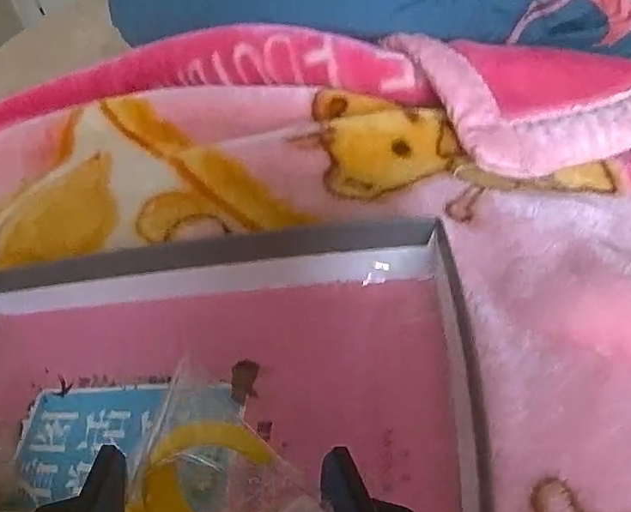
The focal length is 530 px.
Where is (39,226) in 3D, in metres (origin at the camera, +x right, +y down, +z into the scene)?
(-0.217, -0.029, 0.380)

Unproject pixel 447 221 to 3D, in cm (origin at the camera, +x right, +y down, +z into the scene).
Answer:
(7.6, -2.1, 29.7)

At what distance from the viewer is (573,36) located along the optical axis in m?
0.436

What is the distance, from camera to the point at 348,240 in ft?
0.878

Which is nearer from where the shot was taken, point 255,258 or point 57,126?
point 255,258

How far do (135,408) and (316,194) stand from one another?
176 mm

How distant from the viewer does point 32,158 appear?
461 mm

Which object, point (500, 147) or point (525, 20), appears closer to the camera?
point (500, 147)

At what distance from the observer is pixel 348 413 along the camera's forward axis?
224mm

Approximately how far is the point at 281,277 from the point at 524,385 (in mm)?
137

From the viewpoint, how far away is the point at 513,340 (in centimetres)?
23.3

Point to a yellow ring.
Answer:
[208, 496]

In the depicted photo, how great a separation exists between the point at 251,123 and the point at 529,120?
8.09 inches

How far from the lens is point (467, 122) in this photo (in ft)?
1.096

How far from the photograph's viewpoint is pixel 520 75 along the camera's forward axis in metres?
0.357

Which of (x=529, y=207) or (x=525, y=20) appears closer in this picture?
(x=529, y=207)

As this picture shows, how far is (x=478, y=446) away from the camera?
17.4 centimetres

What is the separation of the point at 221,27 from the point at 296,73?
0.094 meters
